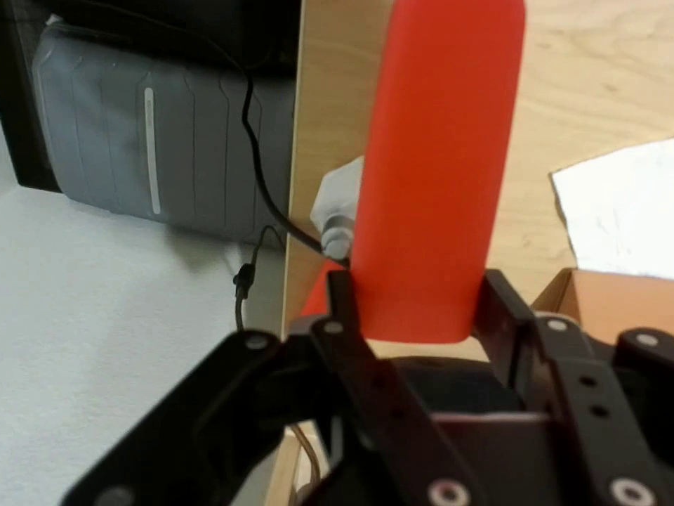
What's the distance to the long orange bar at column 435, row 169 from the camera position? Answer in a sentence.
Looking through the camera, the long orange bar at column 435, row 169 is about 15.3 cm away.
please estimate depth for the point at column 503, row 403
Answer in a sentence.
The distance from the camera to the point at column 503, row 403 comes out to 37.0 cm.
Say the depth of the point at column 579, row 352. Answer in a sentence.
The point at column 579, row 352 lies at roughly 11.8 cm from the camera.
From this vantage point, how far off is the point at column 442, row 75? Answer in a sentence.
From where the picture was taken, the point at column 442, row 75 is about 14.5 cm away.
